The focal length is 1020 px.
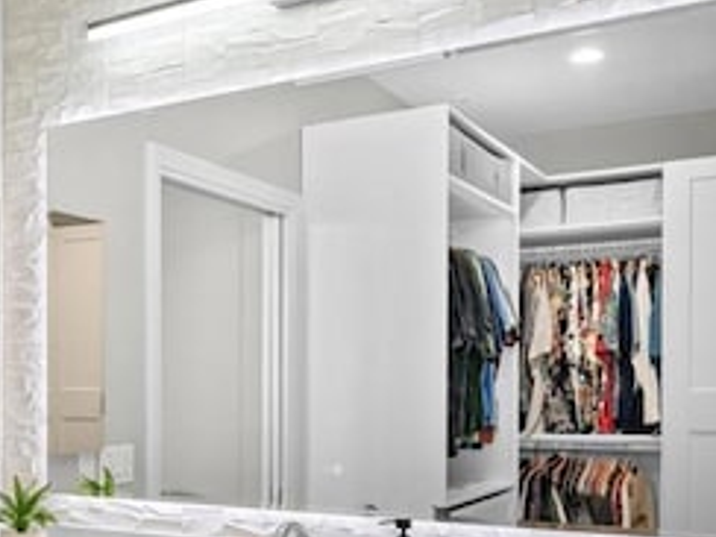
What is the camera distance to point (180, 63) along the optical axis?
2.35 metres

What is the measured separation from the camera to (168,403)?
2.32 m

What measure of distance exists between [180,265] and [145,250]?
12 centimetres

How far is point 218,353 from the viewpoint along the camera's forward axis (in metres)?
2.28

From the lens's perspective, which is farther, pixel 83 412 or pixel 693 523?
pixel 83 412

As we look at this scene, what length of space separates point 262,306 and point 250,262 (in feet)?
0.34

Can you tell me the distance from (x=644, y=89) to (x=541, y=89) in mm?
177

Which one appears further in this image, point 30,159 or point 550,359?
point 30,159

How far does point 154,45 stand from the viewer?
2.39 metres

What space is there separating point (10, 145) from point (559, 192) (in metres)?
1.33

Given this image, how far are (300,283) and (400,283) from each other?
0.73ft

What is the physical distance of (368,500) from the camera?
82.0 inches

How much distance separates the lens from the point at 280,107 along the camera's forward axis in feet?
7.43

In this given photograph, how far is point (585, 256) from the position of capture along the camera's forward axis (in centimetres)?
198

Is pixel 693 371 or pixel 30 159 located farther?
pixel 30 159

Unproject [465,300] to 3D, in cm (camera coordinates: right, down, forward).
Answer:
(20, 7, 206)

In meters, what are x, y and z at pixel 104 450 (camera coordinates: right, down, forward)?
(-0.60, 0.43, 2.36)

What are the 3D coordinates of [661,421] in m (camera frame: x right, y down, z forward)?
(0.51, 0.27, 1.89)

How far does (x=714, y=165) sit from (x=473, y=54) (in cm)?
48

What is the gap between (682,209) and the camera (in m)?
1.92

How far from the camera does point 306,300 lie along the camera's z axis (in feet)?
7.22
